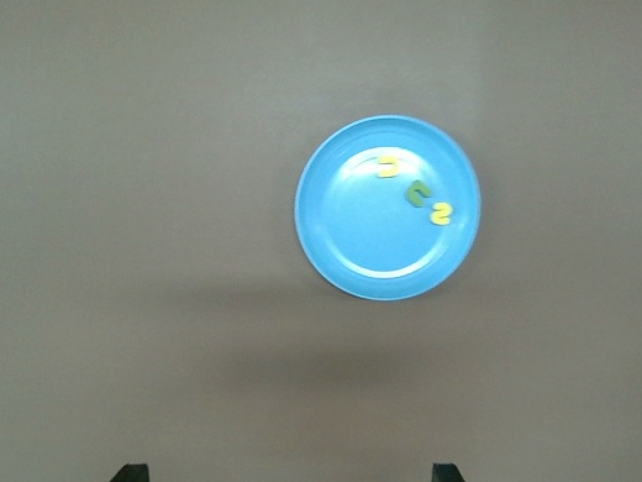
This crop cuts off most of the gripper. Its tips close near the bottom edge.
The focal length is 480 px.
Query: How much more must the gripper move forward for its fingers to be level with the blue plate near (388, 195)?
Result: 37.7 cm
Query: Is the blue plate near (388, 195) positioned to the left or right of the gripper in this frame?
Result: Right
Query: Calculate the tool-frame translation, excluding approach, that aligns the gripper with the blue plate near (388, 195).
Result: Right: 8.2 cm, then up: 13.7 cm
